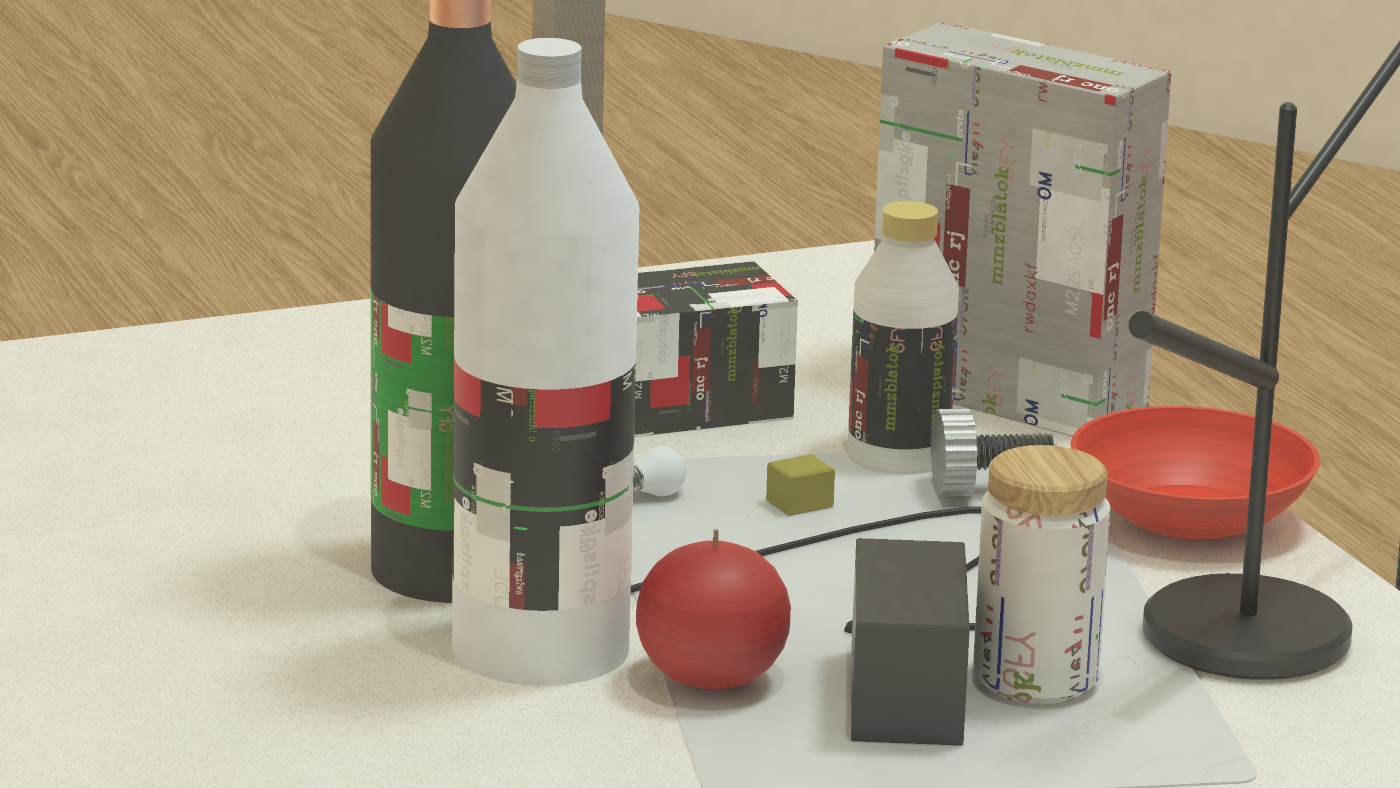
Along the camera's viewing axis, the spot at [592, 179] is 2.0 meters out.
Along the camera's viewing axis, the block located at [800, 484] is 2.3 meters out.
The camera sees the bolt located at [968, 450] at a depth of 2.3 meters.
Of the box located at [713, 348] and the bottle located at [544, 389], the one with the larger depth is the box.
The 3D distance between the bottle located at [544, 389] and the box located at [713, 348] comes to 0.4 meters.
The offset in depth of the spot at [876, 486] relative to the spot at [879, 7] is -3.5 meters.
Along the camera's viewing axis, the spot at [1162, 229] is 5.3 meters out.
